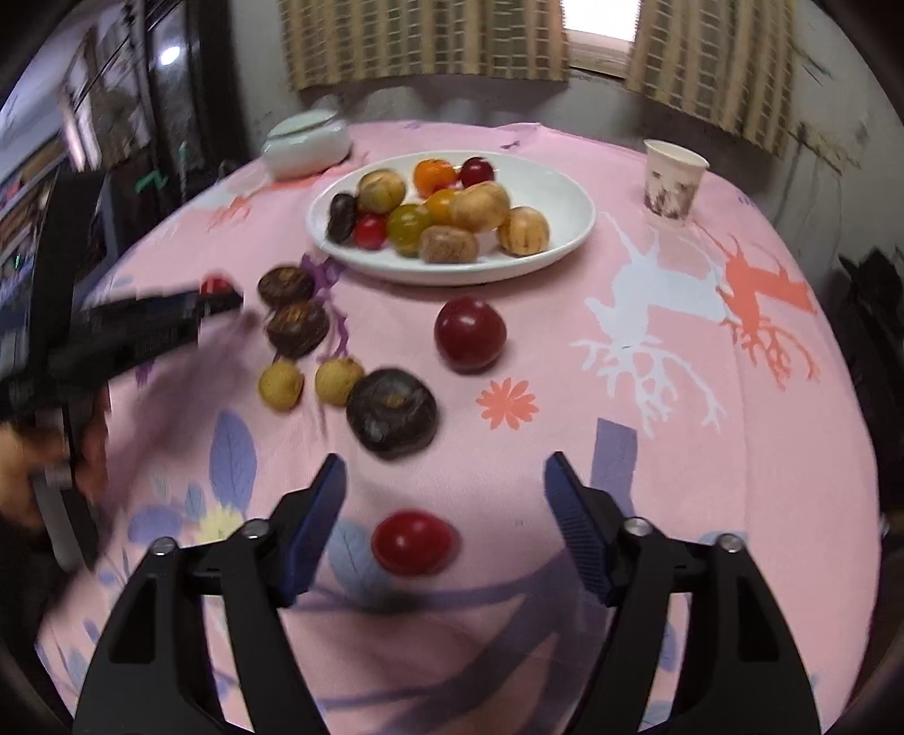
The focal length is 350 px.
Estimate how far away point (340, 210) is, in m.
0.239
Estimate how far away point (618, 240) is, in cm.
27.5
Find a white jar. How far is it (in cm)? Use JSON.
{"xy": [312, 141], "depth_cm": 38.1}
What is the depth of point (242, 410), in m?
0.187
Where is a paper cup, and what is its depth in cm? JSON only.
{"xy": [676, 169], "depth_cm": 24.4}
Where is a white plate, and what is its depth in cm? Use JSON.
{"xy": [538, 187], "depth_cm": 31.5}
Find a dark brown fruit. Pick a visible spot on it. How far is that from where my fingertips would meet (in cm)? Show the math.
Where the fingertips would meet: pixel (450, 465), depth ~ 12.9 cm
Dark brown fruit: pixel (390, 411), depth ~ 15.8 cm
Ahead = object depth - fingertip depth = 15.8 - 12.9 = 2.9 cm
Right of the fingertips ~ -2.7 cm
Down from the fingertips ~ -1.7 cm
Total distance = sqrt(ahead**2 + right**2 + down**2) = sqrt(2.9**2 + (-2.7)**2 + (-1.7)**2) = 4.3 cm
